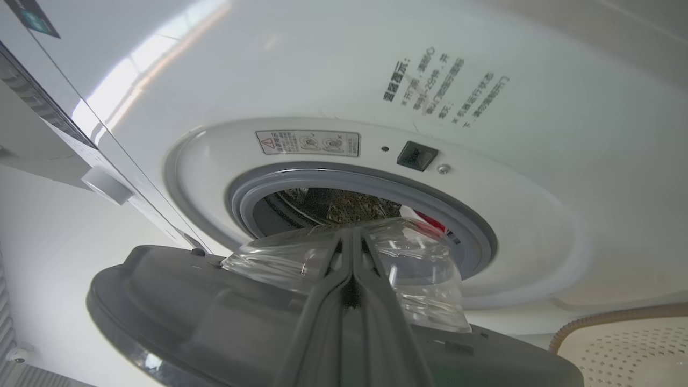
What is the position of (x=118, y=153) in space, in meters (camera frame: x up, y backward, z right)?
(0.060, -0.260, -0.226)

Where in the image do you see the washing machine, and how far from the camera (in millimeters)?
(322, 70), 132 millimeters

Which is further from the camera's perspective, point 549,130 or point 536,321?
point 536,321

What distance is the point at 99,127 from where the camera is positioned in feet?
0.747

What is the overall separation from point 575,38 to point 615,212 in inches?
5.05

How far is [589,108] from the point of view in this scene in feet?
0.370

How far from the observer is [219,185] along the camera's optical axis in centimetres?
28.4

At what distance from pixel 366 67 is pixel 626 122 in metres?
0.122

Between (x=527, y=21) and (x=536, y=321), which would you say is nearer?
(x=527, y=21)

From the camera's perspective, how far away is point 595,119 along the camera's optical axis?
116 mm

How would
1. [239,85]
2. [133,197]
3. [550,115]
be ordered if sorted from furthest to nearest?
[133,197], [239,85], [550,115]

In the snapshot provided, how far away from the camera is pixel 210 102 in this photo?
0.172 metres

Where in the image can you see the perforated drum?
(344, 205)

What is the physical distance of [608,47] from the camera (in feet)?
0.303

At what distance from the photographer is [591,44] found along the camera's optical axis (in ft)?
0.305

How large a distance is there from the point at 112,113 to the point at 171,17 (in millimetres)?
127

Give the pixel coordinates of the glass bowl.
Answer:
(418, 269)

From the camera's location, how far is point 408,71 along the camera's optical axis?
121 mm

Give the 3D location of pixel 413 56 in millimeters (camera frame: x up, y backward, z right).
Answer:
(70, -115, 32)

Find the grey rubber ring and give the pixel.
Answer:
(239, 206)

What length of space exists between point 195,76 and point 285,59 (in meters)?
0.063
